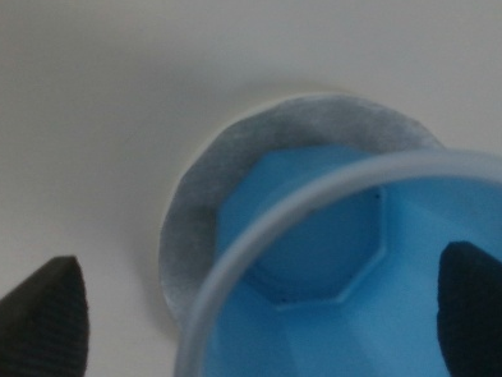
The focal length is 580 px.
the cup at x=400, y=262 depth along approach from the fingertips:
37 mm.
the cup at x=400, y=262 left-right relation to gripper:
Right.
